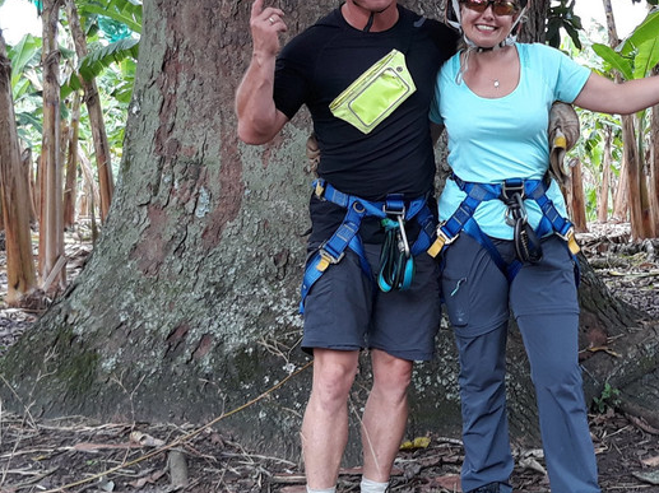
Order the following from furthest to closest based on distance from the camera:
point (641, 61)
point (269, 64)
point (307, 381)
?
1. point (641, 61)
2. point (307, 381)
3. point (269, 64)

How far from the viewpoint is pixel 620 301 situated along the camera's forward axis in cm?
430

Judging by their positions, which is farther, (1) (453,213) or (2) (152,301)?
(2) (152,301)

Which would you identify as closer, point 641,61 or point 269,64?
point 269,64

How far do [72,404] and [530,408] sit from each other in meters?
1.82

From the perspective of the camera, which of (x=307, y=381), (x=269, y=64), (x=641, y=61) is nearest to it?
(x=269, y=64)

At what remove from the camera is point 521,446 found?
11.6 ft

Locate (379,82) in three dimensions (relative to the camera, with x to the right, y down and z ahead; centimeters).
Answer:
(15, -51, 292)

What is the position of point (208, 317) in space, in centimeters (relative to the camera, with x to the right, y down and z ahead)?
(-47, 28, 386)

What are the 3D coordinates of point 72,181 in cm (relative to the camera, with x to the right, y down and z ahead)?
(-473, -124, 1823)

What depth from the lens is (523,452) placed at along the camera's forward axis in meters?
3.49

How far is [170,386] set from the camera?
382 centimetres

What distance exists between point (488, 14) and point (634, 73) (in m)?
8.91

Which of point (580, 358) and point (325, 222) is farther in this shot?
point (580, 358)

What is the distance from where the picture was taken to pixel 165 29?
417 centimetres

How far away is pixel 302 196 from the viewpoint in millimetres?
3852

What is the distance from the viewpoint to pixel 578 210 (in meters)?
16.6

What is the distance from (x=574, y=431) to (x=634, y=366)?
1.10m

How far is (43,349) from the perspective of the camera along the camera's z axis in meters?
4.23

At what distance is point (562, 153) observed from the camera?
2.91m

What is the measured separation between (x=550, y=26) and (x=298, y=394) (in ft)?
10.5

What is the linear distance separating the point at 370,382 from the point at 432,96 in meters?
1.21

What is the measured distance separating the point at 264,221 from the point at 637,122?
1111cm
